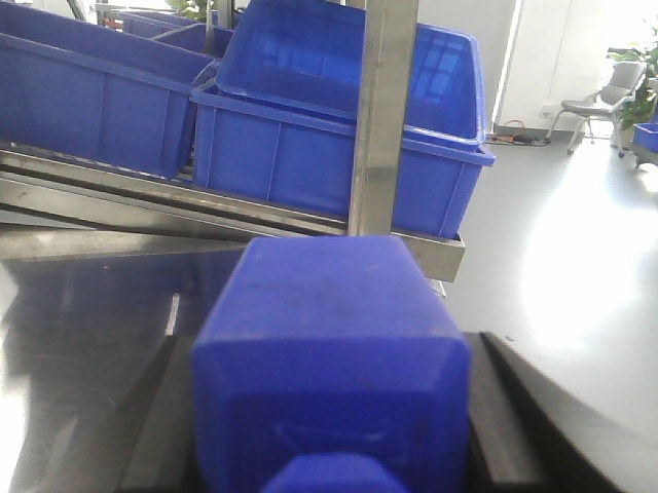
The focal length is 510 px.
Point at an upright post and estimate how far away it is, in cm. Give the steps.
Position in the image: (382, 114)
Opposite edges: (358, 115), (404, 119)
Size in pixels = √((404 − 358)² + (119 − 115)²) = 46 px
Physical size ≈ 6.2 cm
Distance = focal length × physical size ÷ size in pixels = 510 × 6.2 ÷ 46 = 68.7 cm
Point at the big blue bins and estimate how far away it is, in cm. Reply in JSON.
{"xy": [308, 154], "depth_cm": 78.4}
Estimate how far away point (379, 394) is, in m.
0.071
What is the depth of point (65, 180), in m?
0.780
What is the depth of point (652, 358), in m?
1.758
